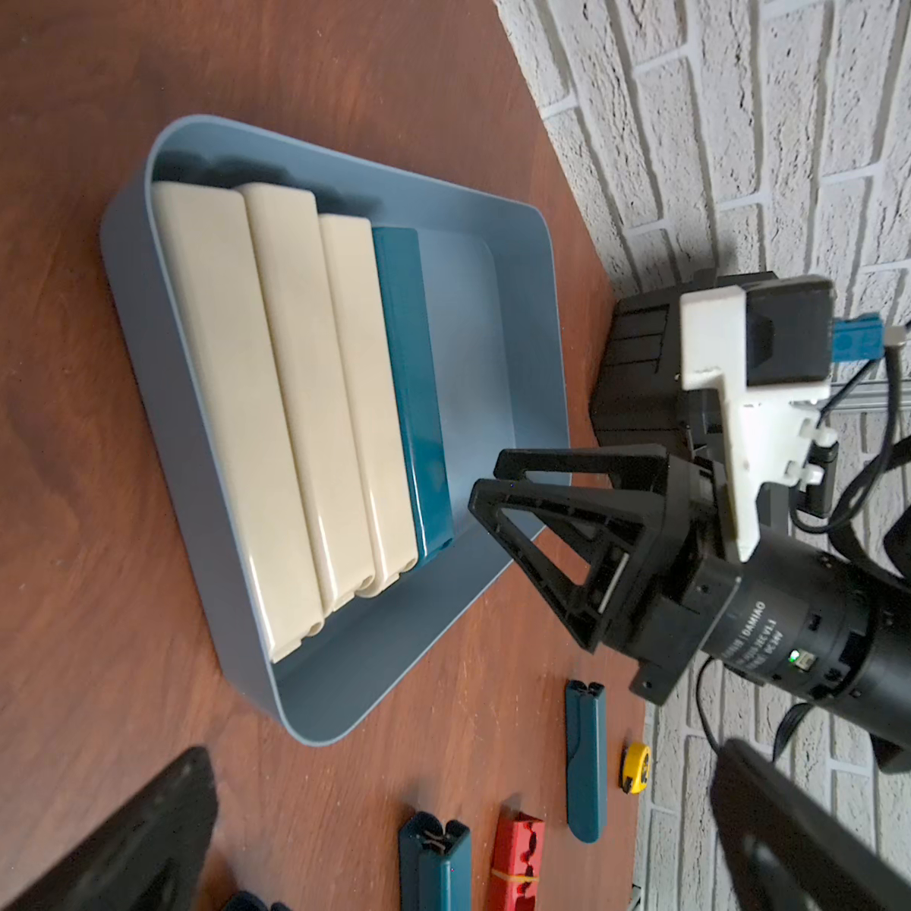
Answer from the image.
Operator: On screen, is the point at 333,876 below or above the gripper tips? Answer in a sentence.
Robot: The point at 333,876 appears below the gripper tips in the image.
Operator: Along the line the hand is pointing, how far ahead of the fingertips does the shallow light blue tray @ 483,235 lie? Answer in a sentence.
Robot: In the pointing direction, the distance still to close between the jaws and the shallow light blue tray @ 483,235 is 30.7 cm.
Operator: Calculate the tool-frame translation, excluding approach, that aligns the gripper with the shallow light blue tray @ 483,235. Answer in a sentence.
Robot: To center the shallow light blue tray @ 483,235 on the tool axis, the gripper moves 0.8 cm right and 6.3 cm up.
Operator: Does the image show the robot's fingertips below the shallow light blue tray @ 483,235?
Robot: Yes.
